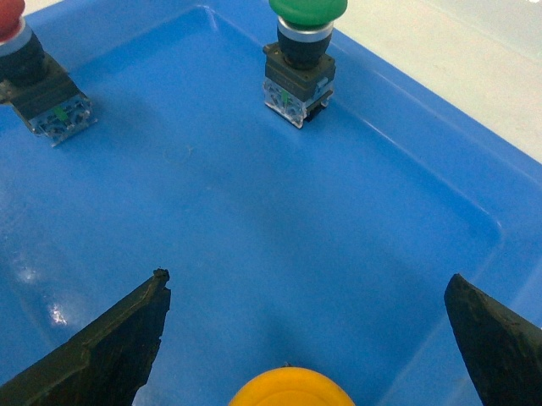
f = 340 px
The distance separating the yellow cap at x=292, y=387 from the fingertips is 2.8 cm.
